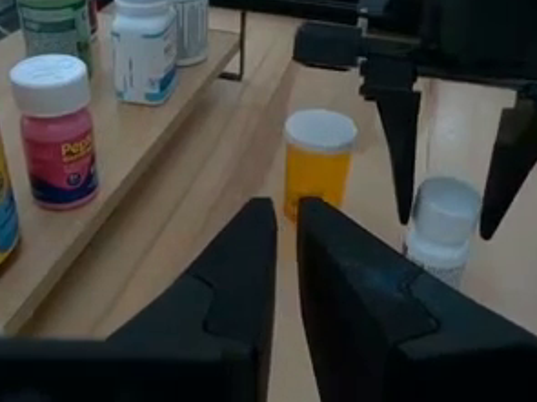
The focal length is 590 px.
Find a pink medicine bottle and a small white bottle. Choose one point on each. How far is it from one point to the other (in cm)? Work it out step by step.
Pink medicine bottle: pixel (48, 77), depth ≈ 29.2 cm
Small white bottle: pixel (146, 15), depth ≈ 39.7 cm
Gap across the image ≈ 6.0 cm
Depth gap = 39.7 − 29.2 = 10.5 cm
Distance = √(gap across the image² + depth gap²) = √(6.0² + 10.5²) = 12.1 cm
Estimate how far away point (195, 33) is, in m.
0.47
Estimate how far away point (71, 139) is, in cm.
30.6
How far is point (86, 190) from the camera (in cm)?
33.0
